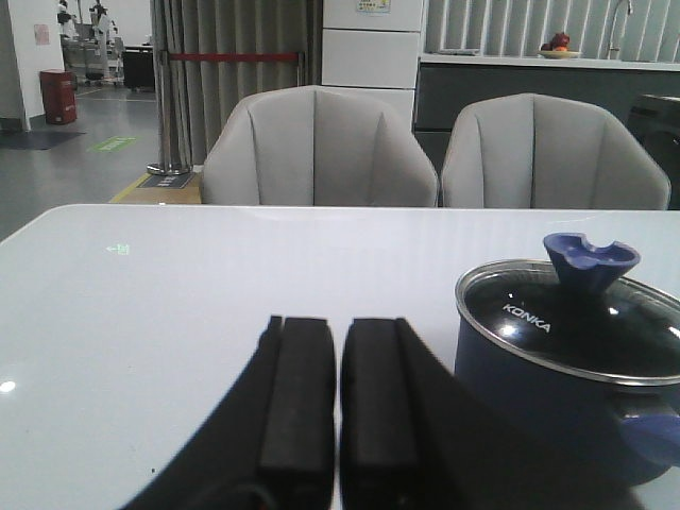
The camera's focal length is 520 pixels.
camera range to the spot at pixel [299, 204] (cm):
114.9
Distance (the spot at pixel [202, 278], the spot at pixel [210, 482]) (cm):
56.2
distant one of the spot at pixel [202, 278], the spot at pixel [210, 482]:
spot at pixel [202, 278]
estimated depth of the spot at pixel [283, 462] (cm):
7.0
